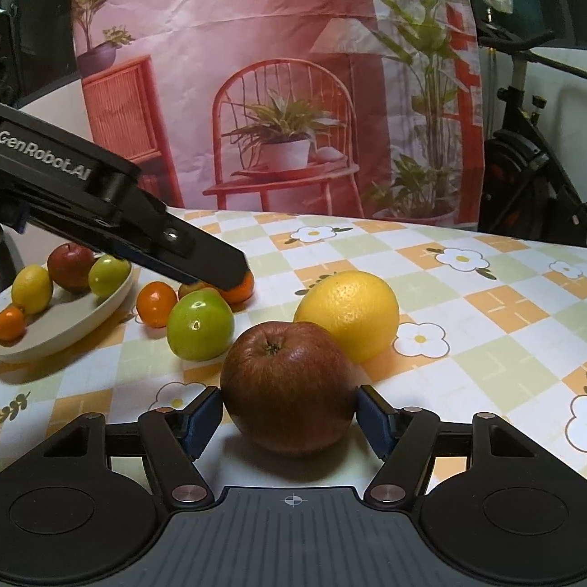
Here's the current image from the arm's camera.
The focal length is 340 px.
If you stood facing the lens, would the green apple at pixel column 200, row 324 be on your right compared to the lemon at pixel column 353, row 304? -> yes
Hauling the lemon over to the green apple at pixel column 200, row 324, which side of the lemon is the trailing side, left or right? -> right
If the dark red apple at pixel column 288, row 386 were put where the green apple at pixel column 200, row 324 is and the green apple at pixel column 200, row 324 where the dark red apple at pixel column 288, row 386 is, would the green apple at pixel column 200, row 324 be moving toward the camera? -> yes
